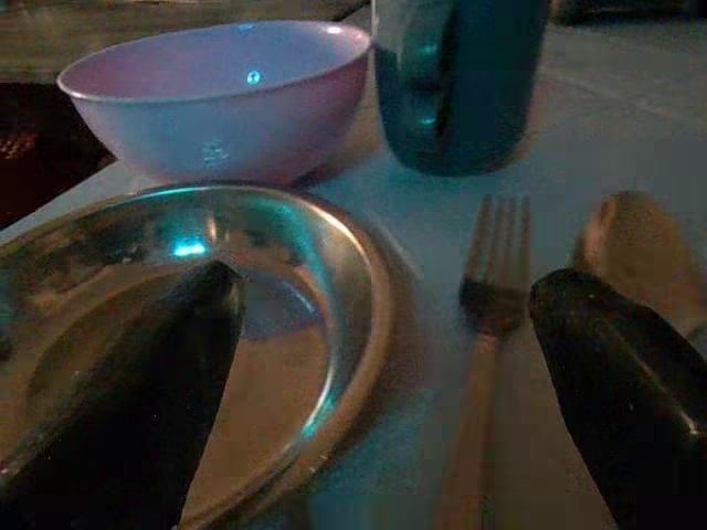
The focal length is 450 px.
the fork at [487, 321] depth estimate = 14.2 centimetres
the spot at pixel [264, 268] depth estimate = 16.8 centimetres
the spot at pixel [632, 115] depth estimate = 26.4 centimetres
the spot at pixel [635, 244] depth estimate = 14.2 centimetres
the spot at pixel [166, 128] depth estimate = 16.3 centimetres
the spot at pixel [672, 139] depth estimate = 23.6 centimetres
